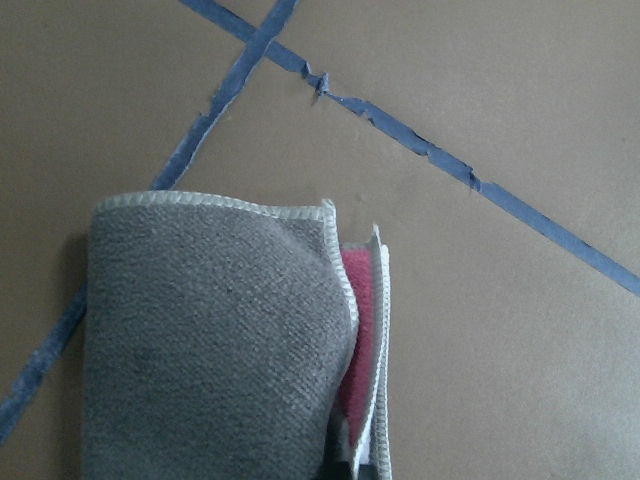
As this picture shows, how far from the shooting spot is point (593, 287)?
10.00 inches

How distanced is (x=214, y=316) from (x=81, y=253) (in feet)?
0.234

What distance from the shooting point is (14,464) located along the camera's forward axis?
17.7 centimetres

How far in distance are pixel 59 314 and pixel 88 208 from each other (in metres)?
0.045

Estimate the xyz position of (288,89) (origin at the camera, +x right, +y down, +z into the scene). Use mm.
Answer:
(-16, -75, 229)

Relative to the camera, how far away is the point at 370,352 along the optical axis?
0.184 metres

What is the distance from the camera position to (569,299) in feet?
0.818

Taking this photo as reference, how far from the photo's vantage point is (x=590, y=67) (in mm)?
276

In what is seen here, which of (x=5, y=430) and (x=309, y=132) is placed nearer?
(x=5, y=430)

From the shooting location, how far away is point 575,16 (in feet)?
0.917

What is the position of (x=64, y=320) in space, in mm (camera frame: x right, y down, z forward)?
(-104, 32, 189)

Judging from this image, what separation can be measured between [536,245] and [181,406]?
194 millimetres

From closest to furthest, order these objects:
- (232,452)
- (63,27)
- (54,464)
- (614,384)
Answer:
(232,452), (54,464), (63,27), (614,384)

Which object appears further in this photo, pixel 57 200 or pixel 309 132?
pixel 309 132

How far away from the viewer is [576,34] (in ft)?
0.911

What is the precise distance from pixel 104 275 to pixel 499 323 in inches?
7.30

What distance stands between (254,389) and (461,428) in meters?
0.117

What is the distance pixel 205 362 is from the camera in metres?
0.163

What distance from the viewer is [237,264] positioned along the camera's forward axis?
174 millimetres

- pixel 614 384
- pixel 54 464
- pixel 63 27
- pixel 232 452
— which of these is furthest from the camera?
pixel 614 384

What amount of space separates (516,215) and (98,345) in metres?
0.208

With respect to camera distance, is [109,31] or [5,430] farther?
[109,31]

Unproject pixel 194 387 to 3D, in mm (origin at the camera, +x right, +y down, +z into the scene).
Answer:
(-44, 50, 162)
